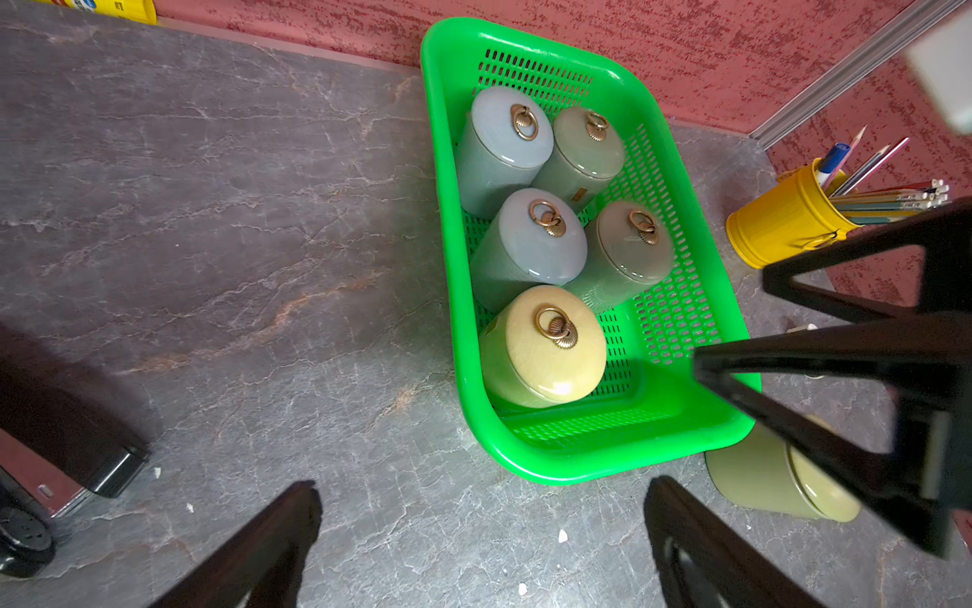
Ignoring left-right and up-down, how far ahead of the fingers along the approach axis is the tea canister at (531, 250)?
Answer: approximately 7.1 inches
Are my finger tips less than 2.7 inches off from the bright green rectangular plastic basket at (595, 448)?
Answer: no
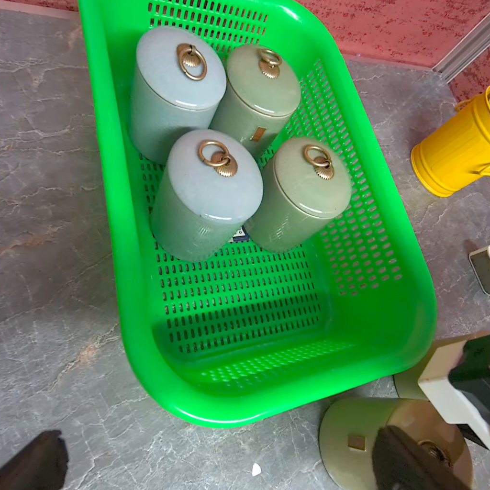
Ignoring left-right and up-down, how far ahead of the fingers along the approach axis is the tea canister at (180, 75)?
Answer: approximately 9.3 inches
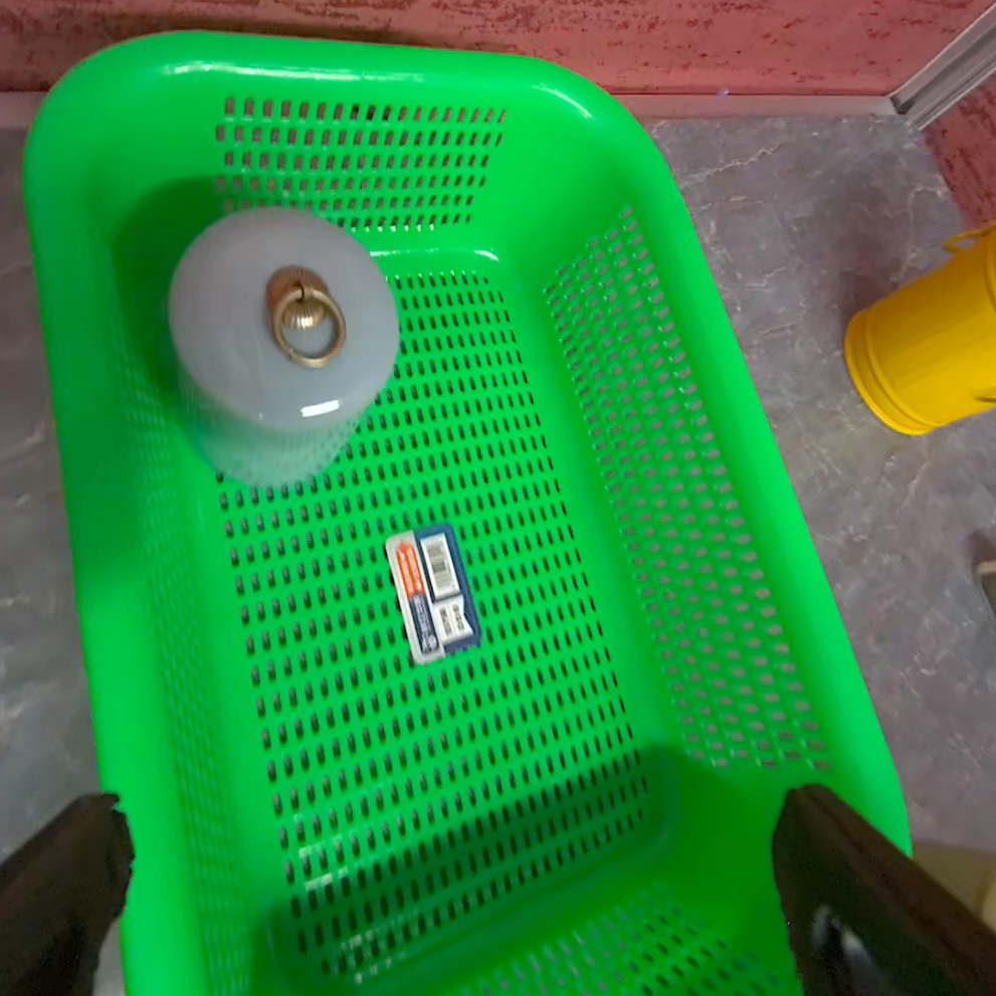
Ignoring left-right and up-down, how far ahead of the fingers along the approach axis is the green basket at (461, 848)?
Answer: approximately 4.8 inches
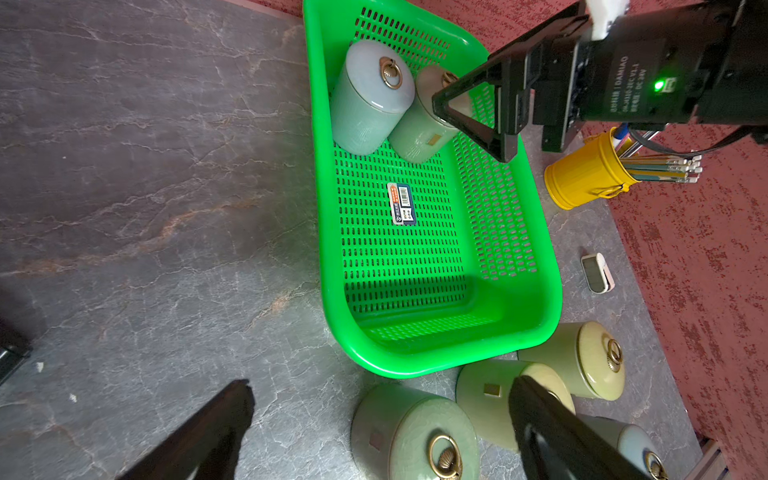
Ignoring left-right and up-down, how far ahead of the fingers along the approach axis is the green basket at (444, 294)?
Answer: approximately 8.4 inches
